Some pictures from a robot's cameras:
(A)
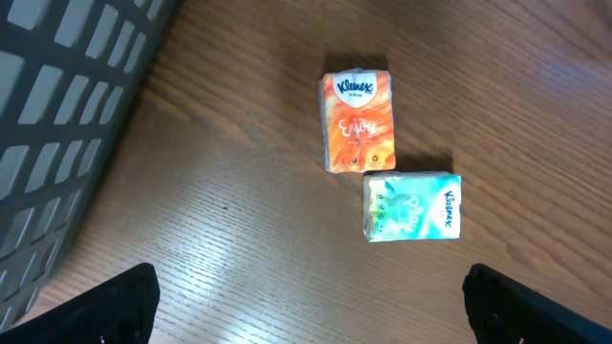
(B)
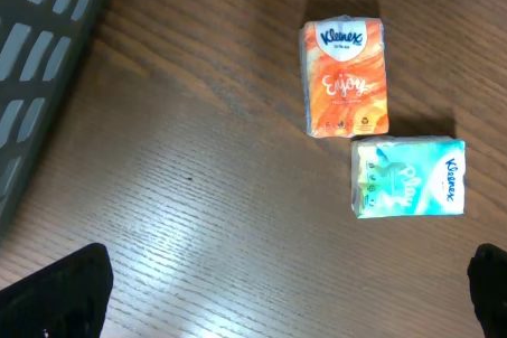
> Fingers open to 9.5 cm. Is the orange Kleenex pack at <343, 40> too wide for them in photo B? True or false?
False
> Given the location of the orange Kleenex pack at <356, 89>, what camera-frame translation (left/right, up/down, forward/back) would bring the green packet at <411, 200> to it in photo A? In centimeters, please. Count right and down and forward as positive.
-4.3, -8.2, -0.7
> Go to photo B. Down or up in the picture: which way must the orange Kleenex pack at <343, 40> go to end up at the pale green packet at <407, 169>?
down
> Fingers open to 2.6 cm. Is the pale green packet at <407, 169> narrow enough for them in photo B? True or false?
False
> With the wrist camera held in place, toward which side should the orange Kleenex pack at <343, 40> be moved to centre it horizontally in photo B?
left
